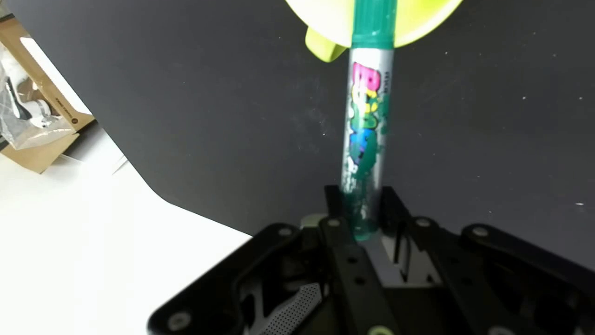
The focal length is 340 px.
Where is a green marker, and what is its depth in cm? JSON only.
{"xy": [374, 14], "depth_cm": 12.7}
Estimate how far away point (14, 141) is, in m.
2.25
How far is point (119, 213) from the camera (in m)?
1.61
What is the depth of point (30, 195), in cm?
192.5
